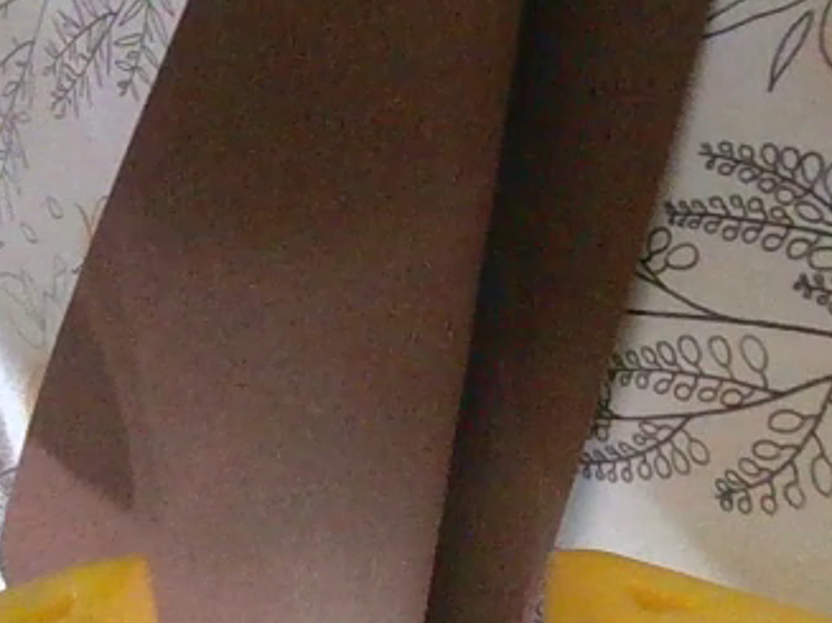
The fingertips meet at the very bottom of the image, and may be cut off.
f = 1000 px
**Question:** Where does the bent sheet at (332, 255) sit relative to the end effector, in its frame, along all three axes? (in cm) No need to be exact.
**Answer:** left: 0 centimeters, up: 3 centimeters, forward: 1 centimeter

